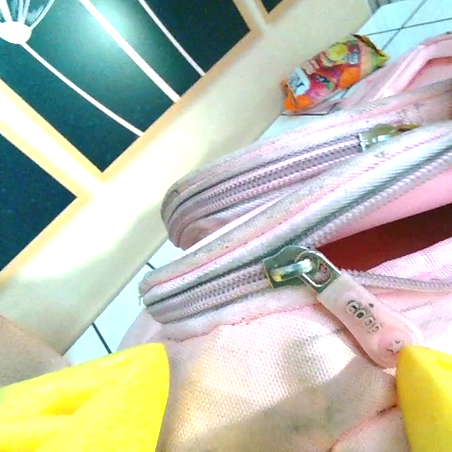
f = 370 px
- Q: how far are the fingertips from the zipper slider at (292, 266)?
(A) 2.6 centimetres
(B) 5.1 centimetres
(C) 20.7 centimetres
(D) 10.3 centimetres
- (A)
